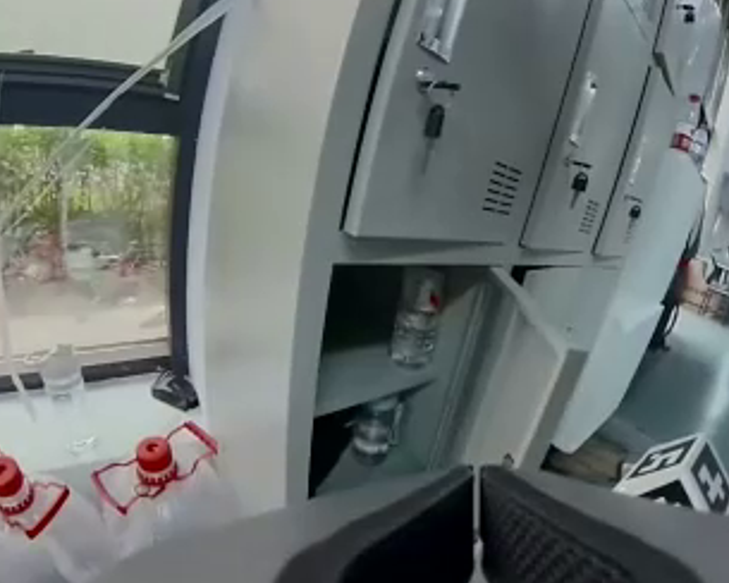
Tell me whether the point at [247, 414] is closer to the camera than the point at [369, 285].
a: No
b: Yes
b
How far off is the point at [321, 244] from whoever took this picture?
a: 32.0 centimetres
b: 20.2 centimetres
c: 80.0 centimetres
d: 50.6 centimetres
a
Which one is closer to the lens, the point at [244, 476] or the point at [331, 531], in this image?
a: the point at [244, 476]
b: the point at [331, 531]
b
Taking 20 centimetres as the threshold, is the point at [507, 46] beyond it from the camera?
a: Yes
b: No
a
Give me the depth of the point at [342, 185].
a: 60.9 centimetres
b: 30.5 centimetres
b
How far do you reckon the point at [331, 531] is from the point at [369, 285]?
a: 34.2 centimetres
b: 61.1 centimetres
b
